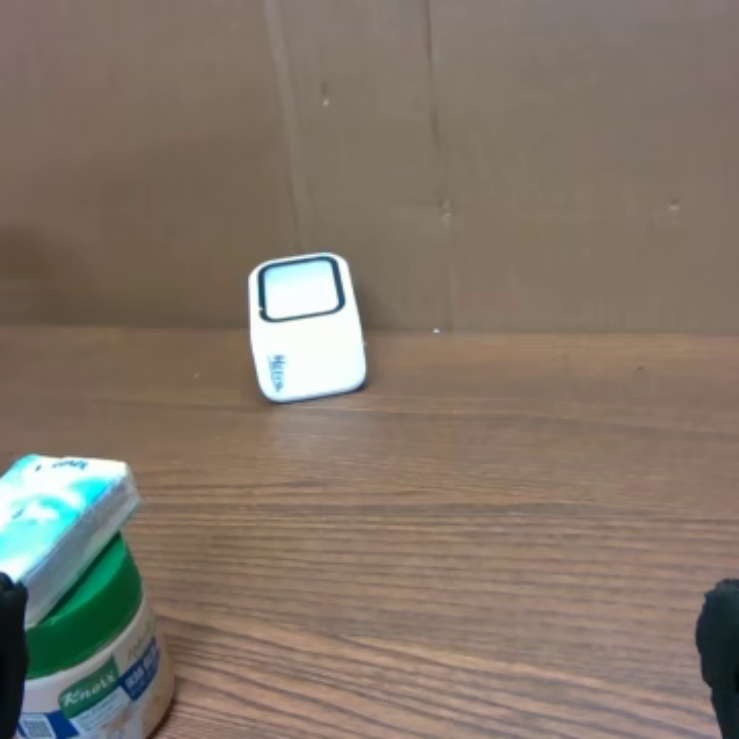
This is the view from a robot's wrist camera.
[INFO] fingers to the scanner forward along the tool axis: 42.0 cm
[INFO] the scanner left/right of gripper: Left
